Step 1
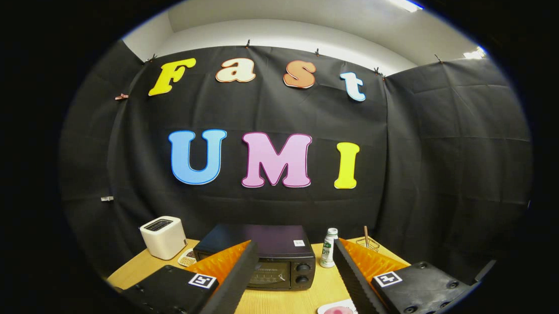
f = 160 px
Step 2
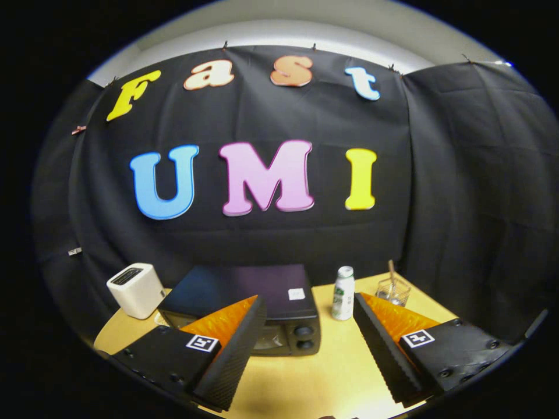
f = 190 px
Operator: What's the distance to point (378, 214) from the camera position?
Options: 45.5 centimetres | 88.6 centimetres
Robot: 88.6 centimetres
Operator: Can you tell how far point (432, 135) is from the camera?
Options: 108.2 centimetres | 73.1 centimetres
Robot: 73.1 centimetres
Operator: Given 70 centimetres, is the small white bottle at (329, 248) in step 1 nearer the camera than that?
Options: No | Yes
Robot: Yes
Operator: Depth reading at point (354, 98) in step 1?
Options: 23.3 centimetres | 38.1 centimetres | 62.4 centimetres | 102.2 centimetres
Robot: 102.2 centimetres
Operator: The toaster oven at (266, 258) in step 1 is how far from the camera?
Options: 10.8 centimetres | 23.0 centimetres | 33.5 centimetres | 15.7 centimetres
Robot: 33.5 centimetres
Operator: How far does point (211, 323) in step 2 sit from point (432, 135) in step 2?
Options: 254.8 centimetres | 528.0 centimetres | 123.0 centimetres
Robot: 123.0 centimetres
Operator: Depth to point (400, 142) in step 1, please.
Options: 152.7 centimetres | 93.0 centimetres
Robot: 93.0 centimetres
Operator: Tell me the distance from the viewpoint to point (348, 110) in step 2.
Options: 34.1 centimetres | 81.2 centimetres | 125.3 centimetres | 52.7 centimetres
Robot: 81.2 centimetres
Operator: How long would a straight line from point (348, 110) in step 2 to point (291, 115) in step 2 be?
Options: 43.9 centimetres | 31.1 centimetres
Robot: 31.1 centimetres
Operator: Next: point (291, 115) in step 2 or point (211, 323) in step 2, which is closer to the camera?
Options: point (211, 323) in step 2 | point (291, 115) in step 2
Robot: point (211, 323) in step 2
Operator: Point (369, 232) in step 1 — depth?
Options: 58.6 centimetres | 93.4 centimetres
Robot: 93.4 centimetres
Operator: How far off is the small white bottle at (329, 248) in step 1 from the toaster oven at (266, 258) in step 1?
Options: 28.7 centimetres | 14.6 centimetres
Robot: 28.7 centimetres
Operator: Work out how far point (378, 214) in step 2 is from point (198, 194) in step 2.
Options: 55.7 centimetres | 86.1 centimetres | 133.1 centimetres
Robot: 86.1 centimetres
